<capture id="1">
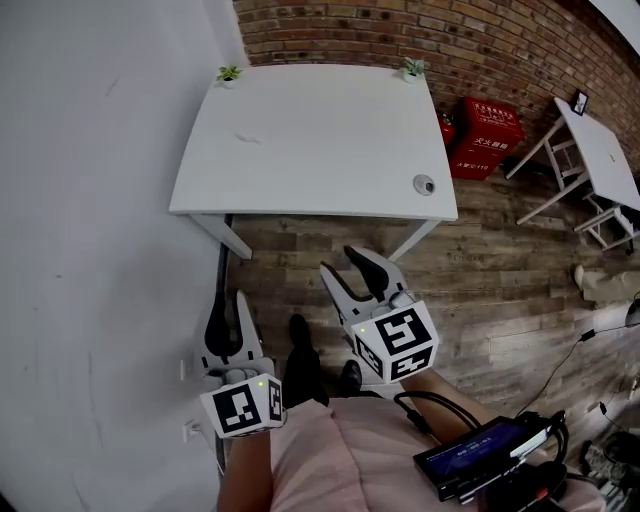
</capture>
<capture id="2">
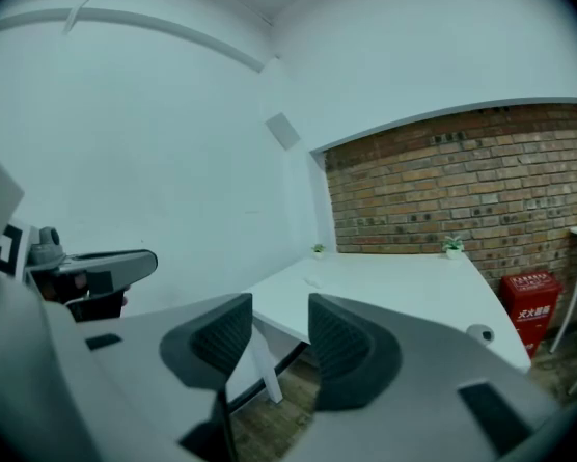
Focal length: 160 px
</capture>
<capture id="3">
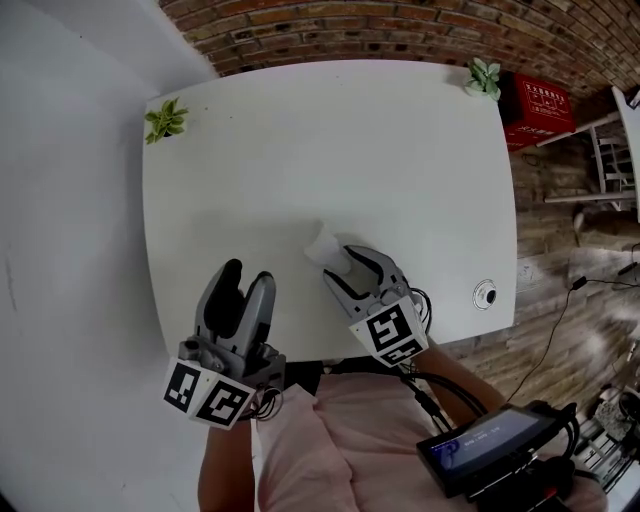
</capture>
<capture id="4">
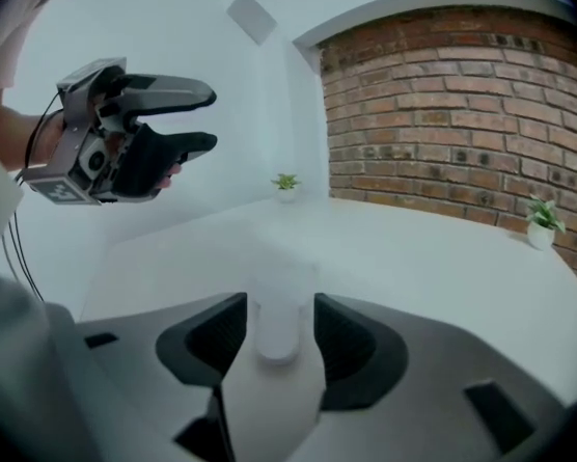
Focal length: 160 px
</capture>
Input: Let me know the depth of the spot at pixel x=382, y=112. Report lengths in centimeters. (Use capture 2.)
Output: 63.1 centimetres
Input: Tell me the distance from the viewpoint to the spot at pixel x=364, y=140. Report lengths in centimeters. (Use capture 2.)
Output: 85.4 centimetres
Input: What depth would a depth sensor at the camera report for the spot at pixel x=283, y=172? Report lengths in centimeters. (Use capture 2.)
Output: 98.0 centimetres
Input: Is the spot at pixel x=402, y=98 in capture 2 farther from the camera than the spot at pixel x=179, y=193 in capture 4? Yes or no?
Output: Yes
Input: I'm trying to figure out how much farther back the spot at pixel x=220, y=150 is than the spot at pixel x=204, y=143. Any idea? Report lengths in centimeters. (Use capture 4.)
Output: 34.1 centimetres
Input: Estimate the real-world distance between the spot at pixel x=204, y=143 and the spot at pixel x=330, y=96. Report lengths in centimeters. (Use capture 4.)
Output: 67.5 centimetres
